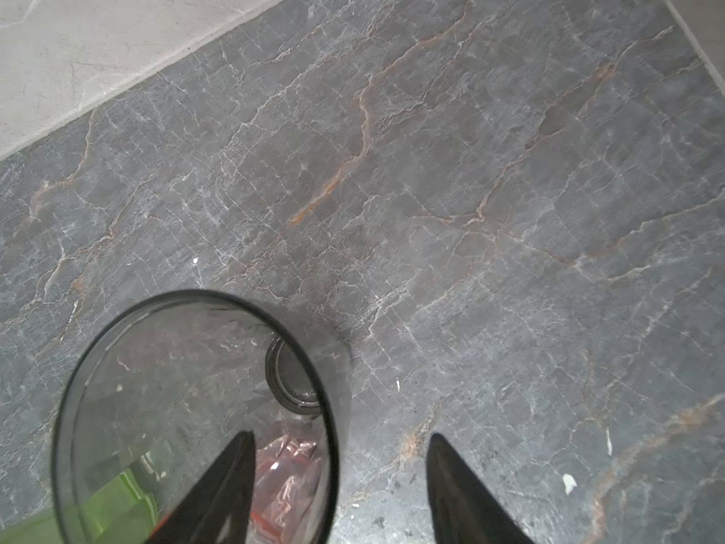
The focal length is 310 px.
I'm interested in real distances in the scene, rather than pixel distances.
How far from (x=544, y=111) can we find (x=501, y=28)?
2.64 inches

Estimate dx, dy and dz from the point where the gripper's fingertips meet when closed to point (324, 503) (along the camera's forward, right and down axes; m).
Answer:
(-0.019, -0.001, 0.003)

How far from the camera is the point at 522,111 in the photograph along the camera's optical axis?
223 millimetres

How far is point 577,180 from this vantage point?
215 mm

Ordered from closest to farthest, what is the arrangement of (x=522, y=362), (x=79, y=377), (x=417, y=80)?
(x=79, y=377), (x=522, y=362), (x=417, y=80)

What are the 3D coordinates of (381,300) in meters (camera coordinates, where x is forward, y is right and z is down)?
(0.216, 0.012, 0.019)

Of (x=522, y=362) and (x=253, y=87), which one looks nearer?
(x=522, y=362)

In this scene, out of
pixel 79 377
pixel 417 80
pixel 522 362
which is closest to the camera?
pixel 79 377

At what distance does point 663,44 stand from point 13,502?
57.2 cm

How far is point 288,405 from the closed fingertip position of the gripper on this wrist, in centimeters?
13.3

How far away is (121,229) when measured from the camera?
0.238 metres

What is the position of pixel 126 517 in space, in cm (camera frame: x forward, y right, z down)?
(8.7, -7.2, 7.0)

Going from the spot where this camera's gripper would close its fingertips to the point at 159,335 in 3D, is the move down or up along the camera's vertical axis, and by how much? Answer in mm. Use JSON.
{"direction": "up", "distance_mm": 32}

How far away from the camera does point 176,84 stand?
24.8cm

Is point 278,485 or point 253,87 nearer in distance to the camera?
point 278,485

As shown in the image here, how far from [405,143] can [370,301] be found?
0.367ft

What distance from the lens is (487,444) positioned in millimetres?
202

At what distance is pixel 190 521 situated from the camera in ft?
0.195

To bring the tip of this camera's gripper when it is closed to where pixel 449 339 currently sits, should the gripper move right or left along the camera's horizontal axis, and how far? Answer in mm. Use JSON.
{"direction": "right", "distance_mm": 66}

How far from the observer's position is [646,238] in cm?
20.8

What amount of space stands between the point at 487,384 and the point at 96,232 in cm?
32.2

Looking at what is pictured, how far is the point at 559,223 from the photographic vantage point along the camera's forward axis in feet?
0.698

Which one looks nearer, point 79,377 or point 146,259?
point 79,377

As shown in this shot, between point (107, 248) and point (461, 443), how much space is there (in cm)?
30.2

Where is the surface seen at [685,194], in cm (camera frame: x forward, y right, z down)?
(20.9, 20.2, -4.6)

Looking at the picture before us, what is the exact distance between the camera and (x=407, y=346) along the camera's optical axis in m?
0.212

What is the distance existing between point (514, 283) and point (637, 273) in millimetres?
73
